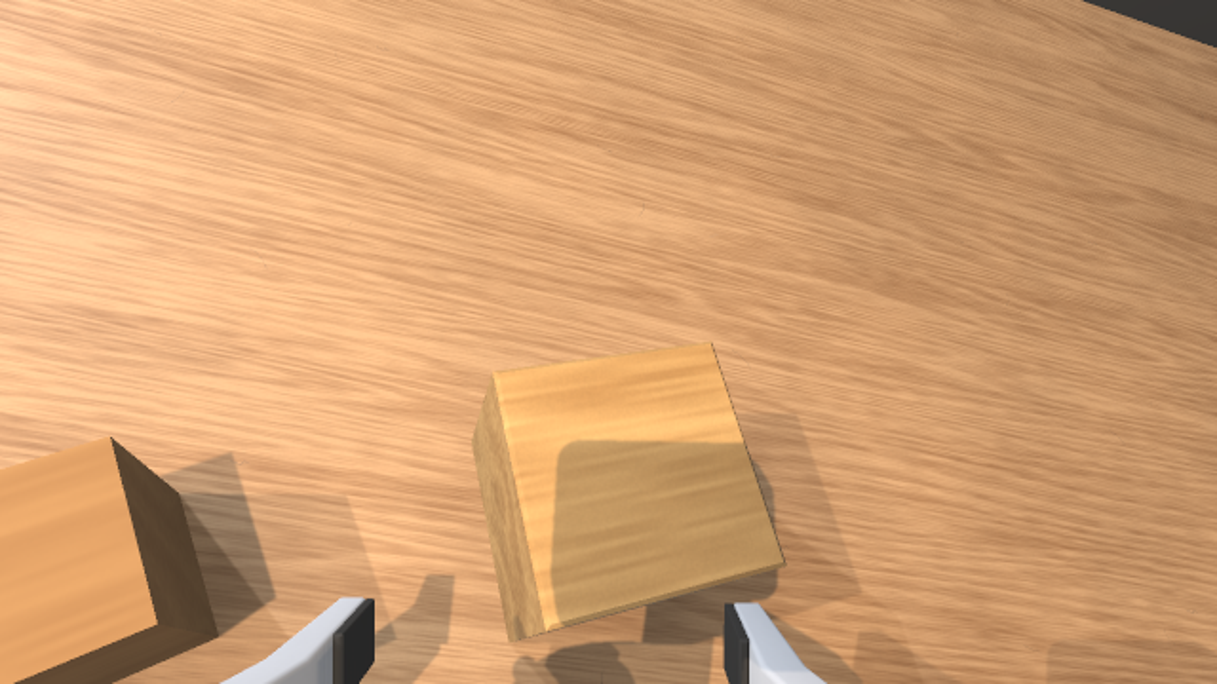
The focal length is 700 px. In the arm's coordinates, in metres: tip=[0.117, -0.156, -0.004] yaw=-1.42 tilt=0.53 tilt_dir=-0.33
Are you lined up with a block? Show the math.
Block: pixel (617, 487)
Going straight down, the gripper lands at: (502, 646)
Gap right in the picture ≈ 0.016 m
Gap up in the picture ≈ 0.030 m
Picture right, in the arm's axes = (cos(yaw), sin(yaw)) = (cos(-1.42), sin(-1.42)) = (0.150, -0.989)
Picture up, in the arm's axes = (-sin(yaw), cos(yaw)) = (0.989, 0.150)
Move = gap right · picture right + gap up · picture up = 0.016 · (0.150, -0.989) + 0.030 · (0.989, 0.150) = (0.032, -0.011) m
New position = tip + move = (0.117, -0.156) + (0.032, -0.011) = (0.149, -0.167) m
Length of the move = √(0.032² + (-0.011)²) = 0.034 m
Lined up (within 0.02 m)? 0.034 ≥ 0.02, so no
